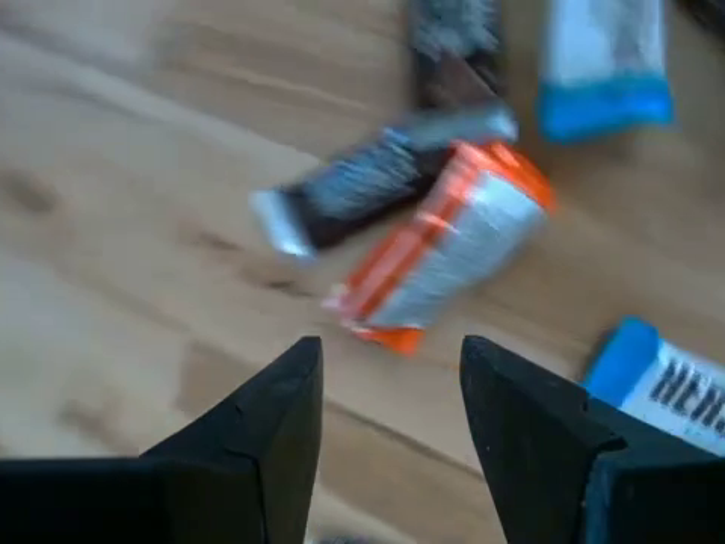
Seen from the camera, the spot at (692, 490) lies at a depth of 0.044 metres.
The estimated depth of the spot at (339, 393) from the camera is 0.201 metres.
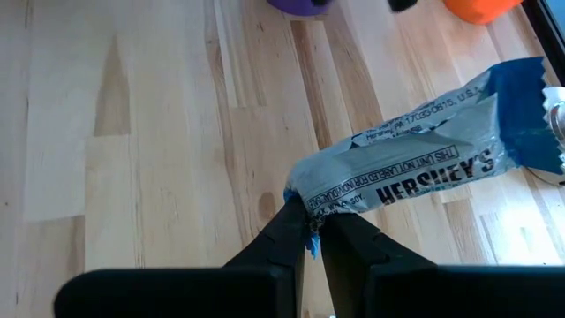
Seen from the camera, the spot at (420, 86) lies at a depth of 0.368 metres.
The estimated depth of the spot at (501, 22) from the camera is 0.445 metres.
